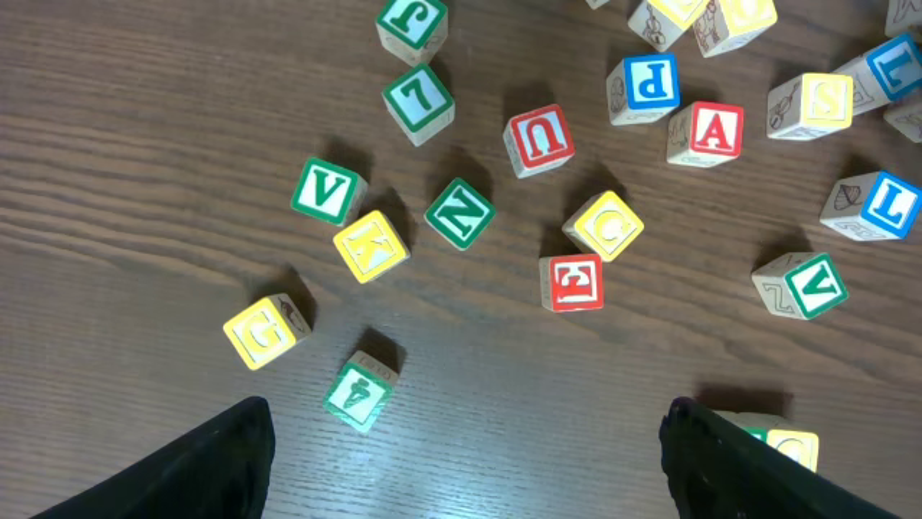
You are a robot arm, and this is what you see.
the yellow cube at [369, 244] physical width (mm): 31
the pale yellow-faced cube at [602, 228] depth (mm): 260
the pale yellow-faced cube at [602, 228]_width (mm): 34
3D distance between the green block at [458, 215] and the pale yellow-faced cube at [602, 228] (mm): 80
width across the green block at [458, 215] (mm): 30
